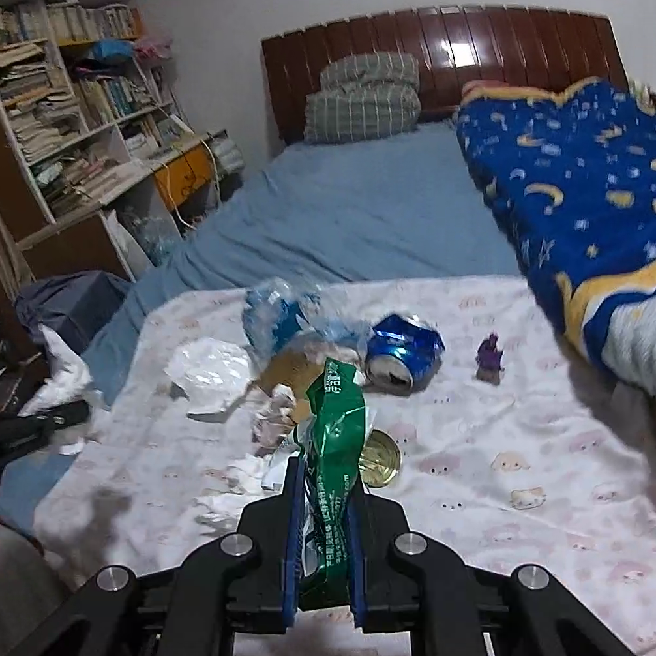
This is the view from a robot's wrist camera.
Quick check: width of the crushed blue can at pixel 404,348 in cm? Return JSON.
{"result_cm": 8.1}
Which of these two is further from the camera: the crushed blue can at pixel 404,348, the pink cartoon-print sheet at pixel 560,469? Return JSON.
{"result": "crushed blue can"}
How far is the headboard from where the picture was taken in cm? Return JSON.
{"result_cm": 134.2}
